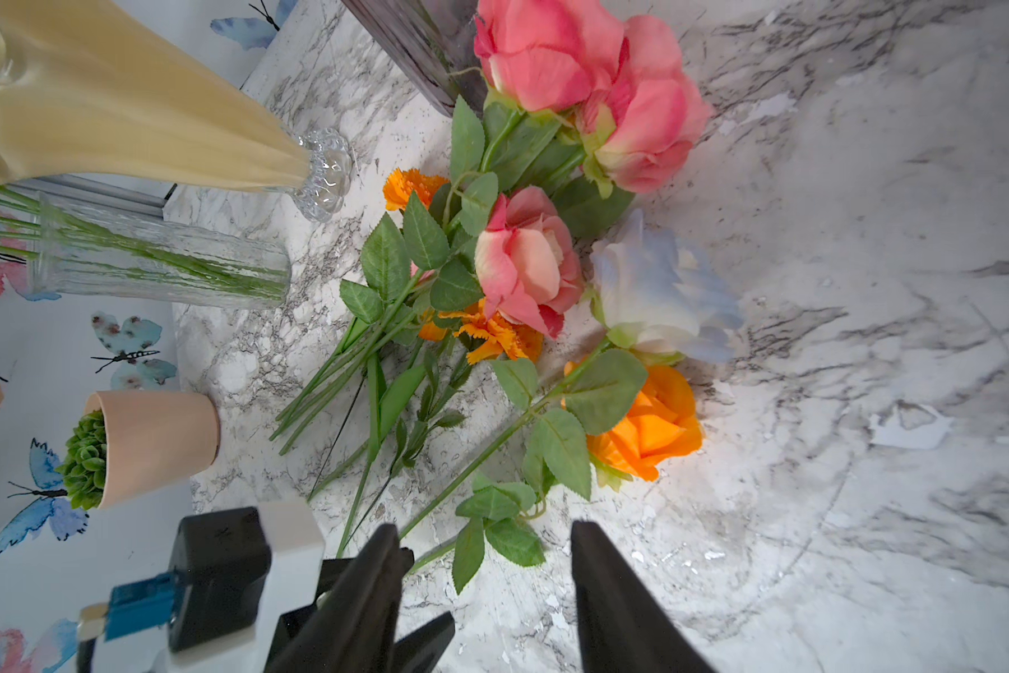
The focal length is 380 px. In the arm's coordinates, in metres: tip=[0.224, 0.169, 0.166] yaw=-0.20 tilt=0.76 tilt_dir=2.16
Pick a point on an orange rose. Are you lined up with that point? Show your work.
Orange rose: pixel (659, 431)
Spot straight below the gripper: (608, 452)
Error right in the image ≈ 0.023 m
Error up in the image ≈ 0.012 m
Image right, in the arm's axes = (cos(yaw), sin(yaw)) = (cos(-0.20), sin(-0.20)) = (0.980, -0.199)
Image up, in the arm's axes = (-sin(yaw), cos(yaw)) = (0.199, 0.980)
Move = error right * image right + error up * image up = 0.023 * (0.980, -0.199) + 0.012 * (0.199, 0.980) = (0.025, 0.007) m
Target = tip + move = (0.224, 0.169) + (0.025, 0.007) = (0.249, 0.176) m
Distance to move = sqrt(0.025^2 + 0.007^2) = 0.026 m
Lined up (within 0.02 m)? 0.026 >= 0.02, so no
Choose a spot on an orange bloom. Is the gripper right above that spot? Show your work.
Orange bloom: pixel (517, 340)
Spot straight below the gripper: (608, 452)
Error right in the image ≈ -0.053 m
Error up in the image ≈ 0.053 m
Image right, in the arm's axes = (cos(yaw), sin(yaw)) = (cos(-0.20), sin(-0.20)) = (0.980, -0.199)
Image up, in the arm's axes = (-sin(yaw), cos(yaw)) = (0.199, 0.980)
Move = error right * image right + error up * image up = -0.053 * (0.980, -0.199) + 0.053 * (0.199, 0.980) = (-0.041, 0.062) m
Target = tip + move = (0.224, 0.169) + (-0.041, 0.062) = (0.183, 0.231) m
Distance to move = sqrt((-0.041)^2 + 0.062^2) = 0.074 m
Lined up (within 0.02 m)? 0.074 >= 0.02, so no
